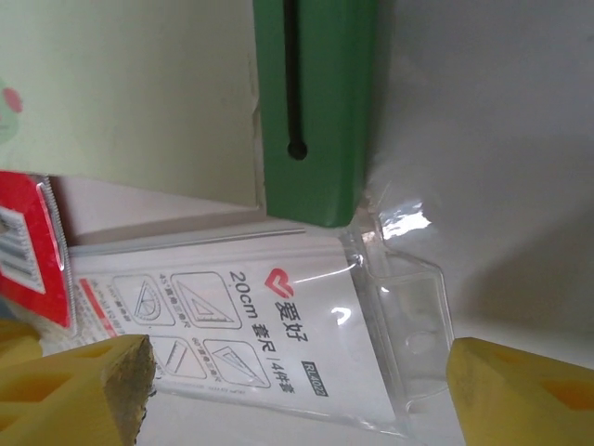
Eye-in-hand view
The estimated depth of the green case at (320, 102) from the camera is 70mm.
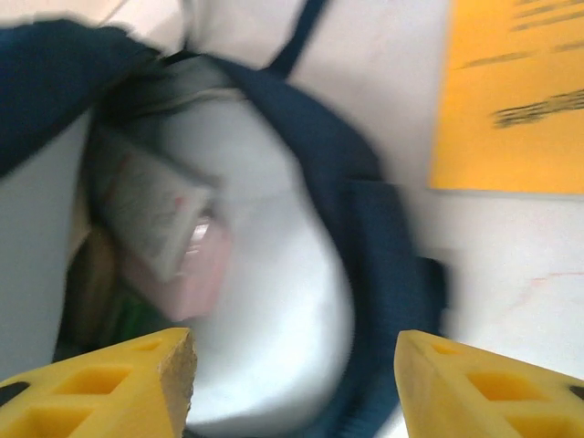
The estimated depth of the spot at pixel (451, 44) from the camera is 214mm.
